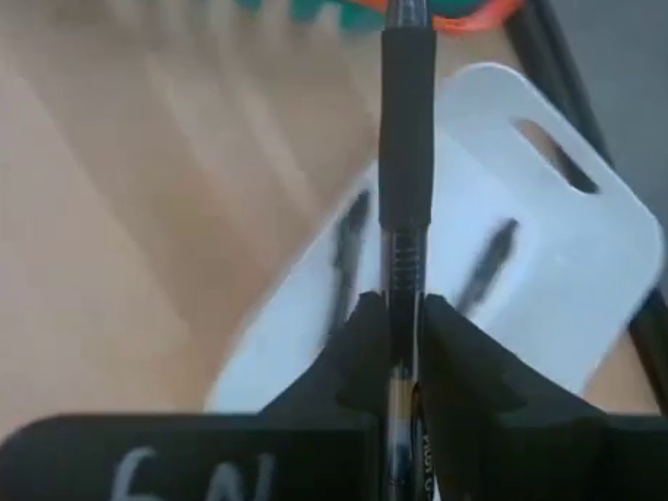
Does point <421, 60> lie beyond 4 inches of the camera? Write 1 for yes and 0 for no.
0
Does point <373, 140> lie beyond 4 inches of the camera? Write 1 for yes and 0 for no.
1
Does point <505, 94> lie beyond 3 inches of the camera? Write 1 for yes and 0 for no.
1
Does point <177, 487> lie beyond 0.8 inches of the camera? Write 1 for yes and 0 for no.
1
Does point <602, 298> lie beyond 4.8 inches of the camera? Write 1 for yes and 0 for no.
1
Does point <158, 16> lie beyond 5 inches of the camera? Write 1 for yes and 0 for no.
1
